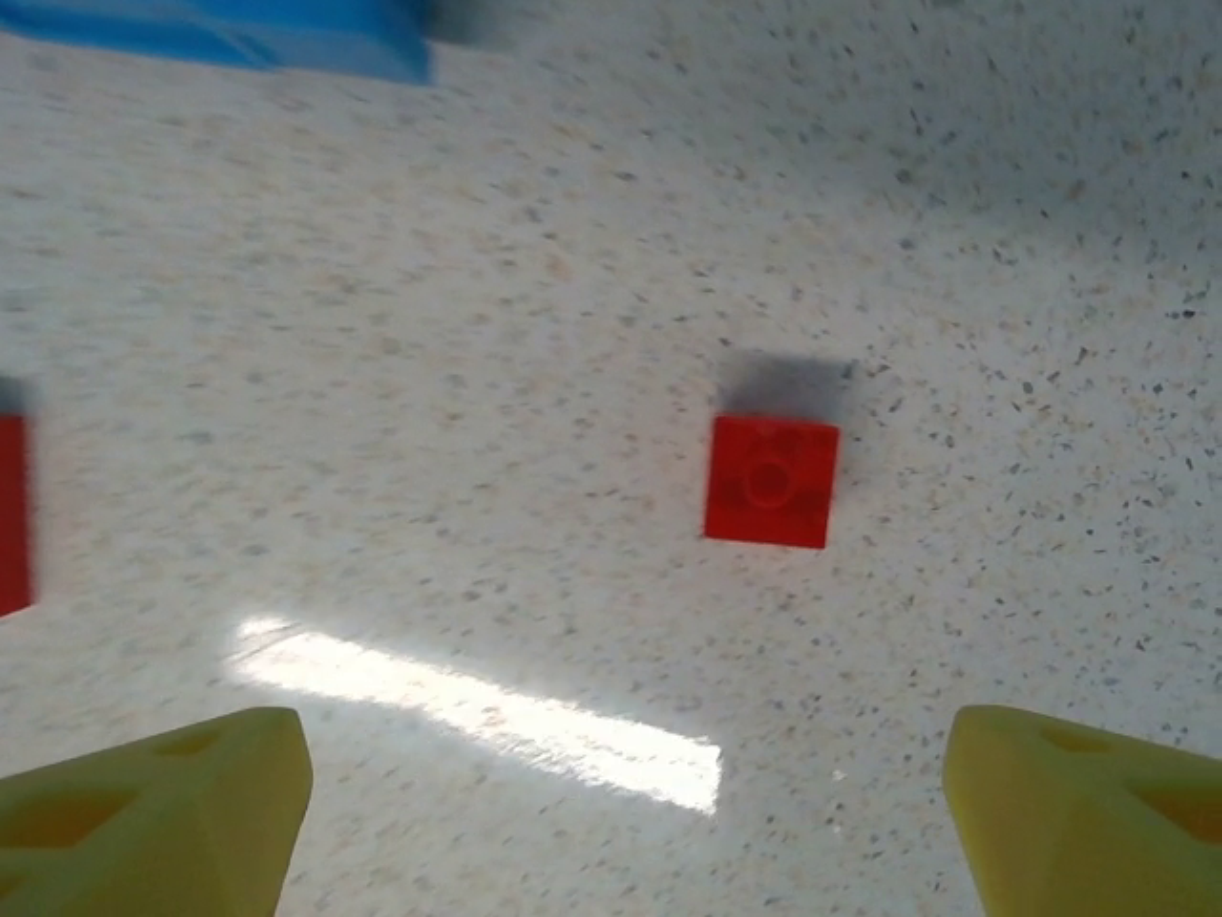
<question>Suppose someone rolled the small square red lego at (770, 467) directly at the long red lego at (14, 428). Would it head toward the left or right of the photo?</question>
<answer>Left.</answer>
<question>Would 'it's to the left of the long red lego at (14, 428)' be a correct hint for locating the small square red lego at (770, 467) in this photo?</question>
<answer>No.</answer>
